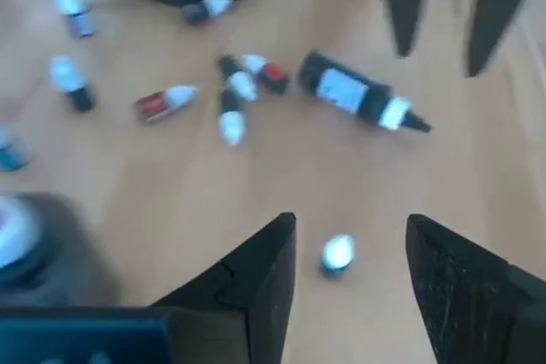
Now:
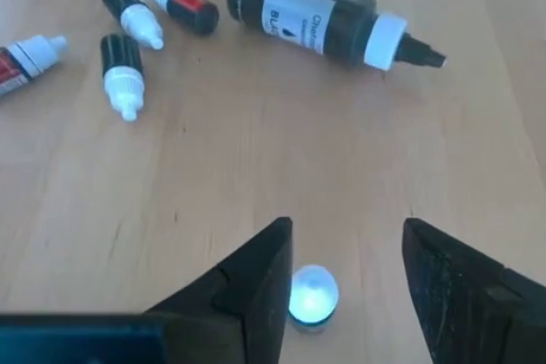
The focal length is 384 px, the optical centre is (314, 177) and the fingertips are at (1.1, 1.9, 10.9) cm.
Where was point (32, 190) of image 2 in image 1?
[174, 182]
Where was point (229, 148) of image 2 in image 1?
[292, 168]
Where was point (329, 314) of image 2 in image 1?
[348, 263]
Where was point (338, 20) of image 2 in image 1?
[367, 98]
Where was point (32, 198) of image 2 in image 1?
[174, 187]
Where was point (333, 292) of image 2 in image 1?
[351, 249]
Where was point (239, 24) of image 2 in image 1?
[304, 89]
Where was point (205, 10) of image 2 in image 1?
[283, 79]
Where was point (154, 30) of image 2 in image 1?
[251, 89]
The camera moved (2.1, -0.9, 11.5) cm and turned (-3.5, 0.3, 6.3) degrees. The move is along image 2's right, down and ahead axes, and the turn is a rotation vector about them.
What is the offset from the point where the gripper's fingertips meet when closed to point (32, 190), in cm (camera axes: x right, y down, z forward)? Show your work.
In image 1: (174, 182)
Lens distortion: small
Without the rotation = (174, 182) rotated by (3.5, -0.3, -6.3) degrees = (172, 174)
Disparity in x = 172 − 32 = 140 px
Pixels from centre = 172 − 314 = -142 px
Depth = (focal length × move right − pixels from centre × move ahead) / disparity = (384 × 2.1 − (-142) × 11.5) / 140 = (806.4 − (-1633)) / 140 = 2439.4 / 140 = 17.4 cm
Right of the camera = (x − centre x) × depth / focal length = (32 − 314) × 17.4 / 384 = -12.8 cm
Down from the camera = (y − centre y) × depth / focal length = (190 − 177) × 17.4 / 384 = 0.6 cm
Offset = (right, down, depth) − fingertips = (-12.8, 0.6, 17.4) − (1.1, 1.9, 10.9) = (-13.9, -1.3, 6.5) cm
Between the fingers? no
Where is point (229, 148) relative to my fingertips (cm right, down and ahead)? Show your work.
In image 1: (292, 168)
Lens distortion: small
Without the rotation = (292, 168) rotated by (3.5, -0.3, -6.3) degrees = (288, 147)
Disparity in x = 288 − 229 = 59 px
Pixels from centre = 288 − 314 = -26 px
Depth = (focal length × move right − pixels from centre × move ahead) / disparity = (384 × 2.1 − (-26) × 11.5) / 59 = (806.4 − (-299)) / 59 = 1105.4 / 59 = 18.7 cm
Right of the camera = (x − centre x) × depth / focal length = (229 − 314) × 18.7 / 384 = -4.1 cm
Down from the camera = (y − centre y) × depth / focal length = (148 − 177) × 18.7 / 384 = -1.4 cm
Offset = (right, down, depth) − fingertips = (-4.1, -1.4, 18.7) − (1.1, 1.9, 10.9) = (-5.2, -3.3, 7.8) cm
Between the fingers? no
